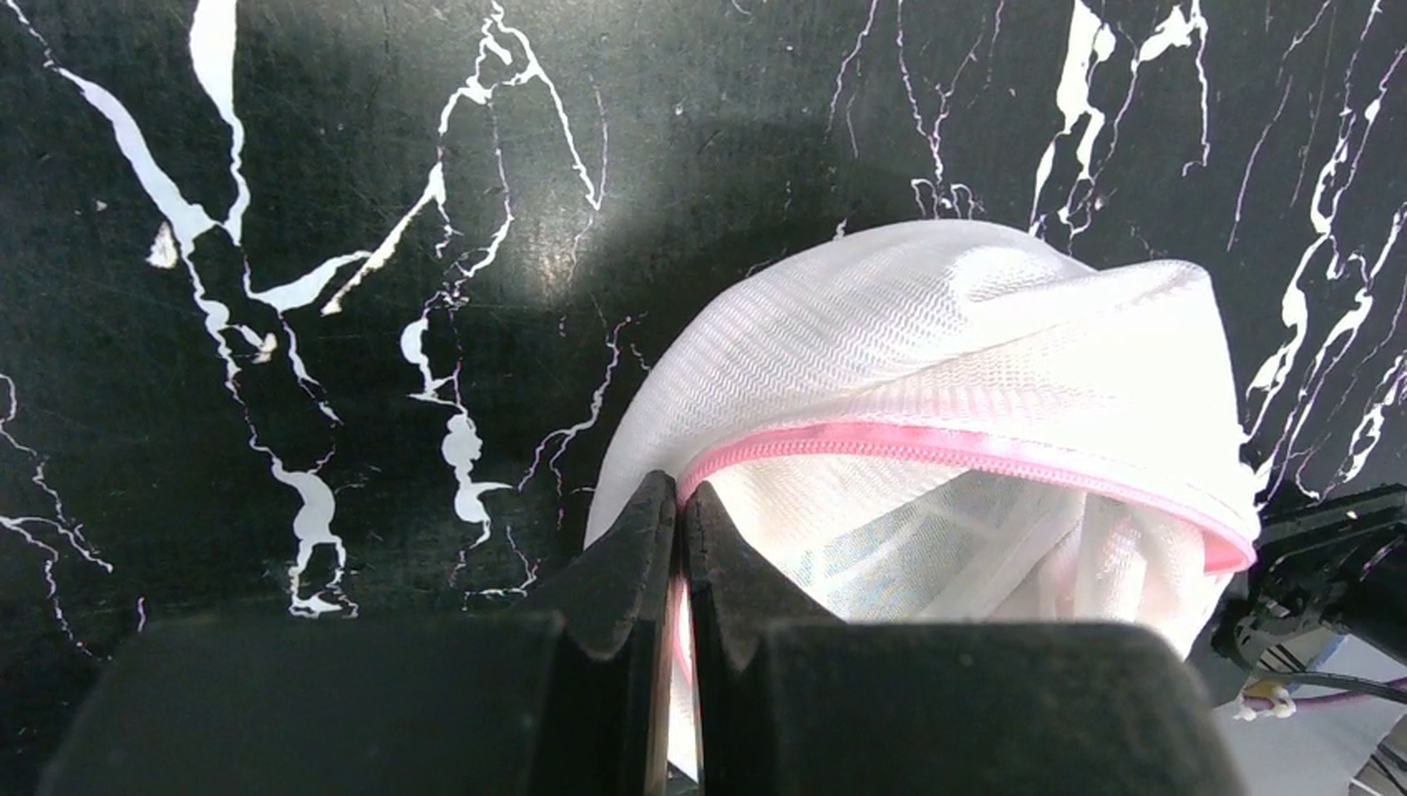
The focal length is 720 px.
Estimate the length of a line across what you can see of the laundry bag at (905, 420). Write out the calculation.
Actual size: about 10.8 cm
Endpoints: (637, 393), (1238, 454)
Size in pixels = sqrt((1238 - 637)^2 + (454 - 393)^2) = 604 px
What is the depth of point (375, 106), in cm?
12.9
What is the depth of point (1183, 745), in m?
0.030
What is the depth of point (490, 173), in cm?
14.1
